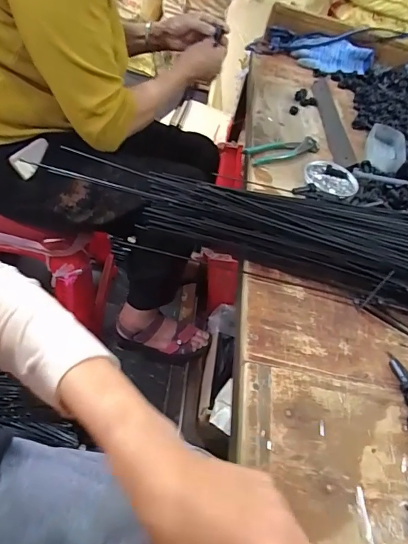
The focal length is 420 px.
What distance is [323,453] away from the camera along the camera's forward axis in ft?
1.328

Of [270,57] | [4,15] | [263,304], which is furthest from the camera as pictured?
[270,57]

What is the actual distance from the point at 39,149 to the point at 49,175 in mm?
47

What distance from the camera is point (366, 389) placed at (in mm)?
462

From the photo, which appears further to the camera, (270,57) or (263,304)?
(270,57)

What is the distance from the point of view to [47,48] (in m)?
0.613

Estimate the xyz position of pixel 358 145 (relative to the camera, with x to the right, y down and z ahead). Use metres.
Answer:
(0.309, -0.252, 0.832)

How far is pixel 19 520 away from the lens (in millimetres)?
390

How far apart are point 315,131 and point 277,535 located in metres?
0.733

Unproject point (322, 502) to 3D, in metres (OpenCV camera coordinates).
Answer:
(0.107, 0.208, 0.376)

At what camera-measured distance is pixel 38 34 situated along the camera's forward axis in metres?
0.600

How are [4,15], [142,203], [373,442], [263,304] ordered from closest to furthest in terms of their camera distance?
1. [373,442]
2. [263,304]
3. [4,15]
4. [142,203]

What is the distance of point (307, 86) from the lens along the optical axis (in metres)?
0.887

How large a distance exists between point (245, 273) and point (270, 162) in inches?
10.26

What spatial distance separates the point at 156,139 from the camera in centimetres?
96.3

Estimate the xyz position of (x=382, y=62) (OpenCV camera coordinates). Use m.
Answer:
(0.466, -0.546, 1.087)

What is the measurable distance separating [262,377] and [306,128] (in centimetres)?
55.3

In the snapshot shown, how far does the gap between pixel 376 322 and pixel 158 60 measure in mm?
1908

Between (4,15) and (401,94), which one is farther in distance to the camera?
(401,94)

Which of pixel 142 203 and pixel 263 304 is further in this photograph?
pixel 142 203

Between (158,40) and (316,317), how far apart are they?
27.92 inches

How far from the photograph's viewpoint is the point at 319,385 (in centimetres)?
45.3

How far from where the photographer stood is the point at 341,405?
0.444 m
